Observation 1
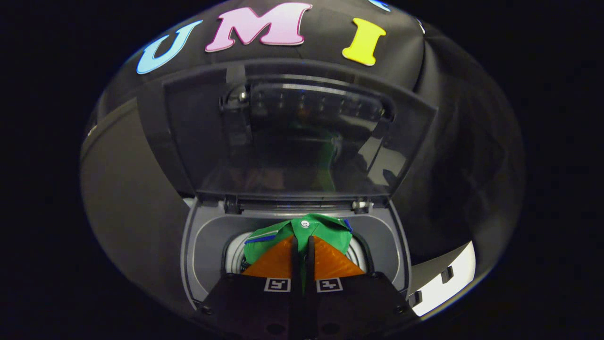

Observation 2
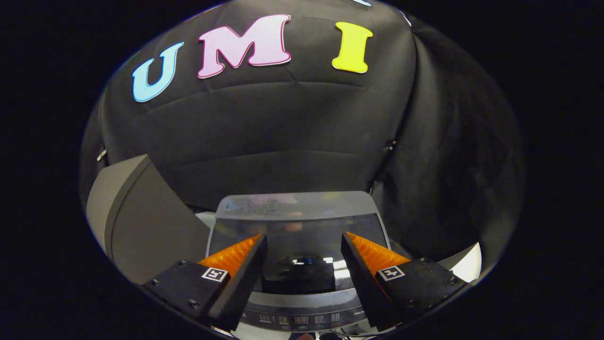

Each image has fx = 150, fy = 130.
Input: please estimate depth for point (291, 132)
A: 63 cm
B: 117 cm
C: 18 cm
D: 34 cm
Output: A
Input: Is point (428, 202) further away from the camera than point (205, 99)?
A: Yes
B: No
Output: A
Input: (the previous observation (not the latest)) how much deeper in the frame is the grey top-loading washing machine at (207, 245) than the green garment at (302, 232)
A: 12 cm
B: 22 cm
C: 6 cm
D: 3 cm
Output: C
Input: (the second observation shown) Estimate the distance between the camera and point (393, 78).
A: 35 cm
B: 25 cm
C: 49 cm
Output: C
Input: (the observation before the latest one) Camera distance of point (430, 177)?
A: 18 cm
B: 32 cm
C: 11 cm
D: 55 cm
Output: D
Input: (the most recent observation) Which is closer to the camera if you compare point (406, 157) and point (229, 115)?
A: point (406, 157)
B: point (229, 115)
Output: B
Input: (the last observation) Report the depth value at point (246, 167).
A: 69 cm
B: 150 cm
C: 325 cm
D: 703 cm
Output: A
